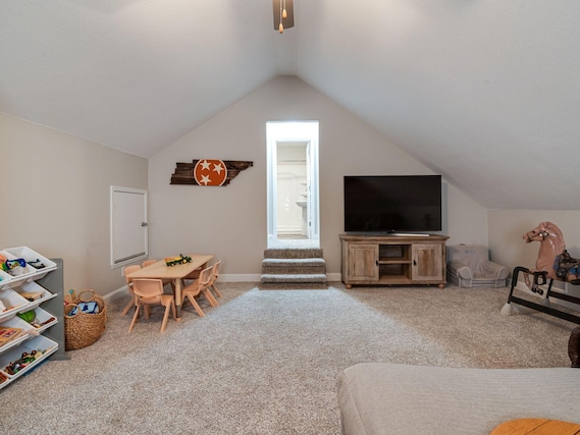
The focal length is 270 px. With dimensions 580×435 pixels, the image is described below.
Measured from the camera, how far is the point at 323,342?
234 cm

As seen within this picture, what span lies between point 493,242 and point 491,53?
10.7ft

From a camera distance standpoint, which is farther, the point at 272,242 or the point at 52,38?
the point at 272,242

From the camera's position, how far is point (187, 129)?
13.9ft

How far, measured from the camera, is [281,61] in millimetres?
3911

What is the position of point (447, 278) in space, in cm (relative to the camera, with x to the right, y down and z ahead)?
(246, 95, 415)

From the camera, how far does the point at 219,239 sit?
4352mm

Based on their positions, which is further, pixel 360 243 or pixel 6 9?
pixel 360 243

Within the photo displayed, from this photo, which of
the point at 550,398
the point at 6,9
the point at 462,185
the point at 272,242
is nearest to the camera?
the point at 550,398

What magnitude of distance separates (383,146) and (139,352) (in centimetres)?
411

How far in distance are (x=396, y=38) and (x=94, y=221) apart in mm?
3624

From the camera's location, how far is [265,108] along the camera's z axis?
435 cm

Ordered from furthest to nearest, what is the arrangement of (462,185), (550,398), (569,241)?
(462,185) > (569,241) > (550,398)

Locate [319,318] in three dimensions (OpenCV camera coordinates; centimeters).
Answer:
(32, 107, 287)

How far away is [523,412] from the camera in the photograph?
33.3 inches

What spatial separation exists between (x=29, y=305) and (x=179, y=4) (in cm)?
255

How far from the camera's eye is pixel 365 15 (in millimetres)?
2332

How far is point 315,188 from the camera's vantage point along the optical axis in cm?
474

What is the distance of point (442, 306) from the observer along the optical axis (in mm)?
3151

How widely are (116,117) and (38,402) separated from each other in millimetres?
2619

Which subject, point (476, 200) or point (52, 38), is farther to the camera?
point (476, 200)

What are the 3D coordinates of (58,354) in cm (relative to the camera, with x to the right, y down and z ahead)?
(-179, 106, 217)

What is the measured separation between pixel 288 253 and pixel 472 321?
251cm
